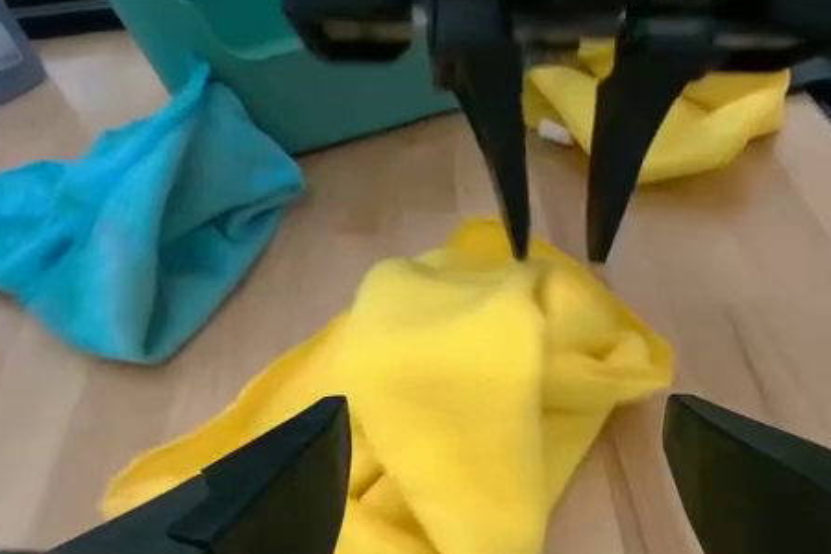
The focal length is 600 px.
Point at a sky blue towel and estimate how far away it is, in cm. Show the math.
Pixel: (119, 236)
Edge pixels: (23, 303), (206, 78)
Span in pixels = √((206 − 23)² + (303 − 78)²) = 290 px
Real span ≈ 14.4 cm
Distance = focal length × real span ÷ span in pixels = 600 × 14.4 ÷ 290 = 29.8 cm
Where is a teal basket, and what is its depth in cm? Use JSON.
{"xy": [321, 102], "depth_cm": 36.4}
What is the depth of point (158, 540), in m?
0.060
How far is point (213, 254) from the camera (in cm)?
32.0
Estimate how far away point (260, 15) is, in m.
0.470
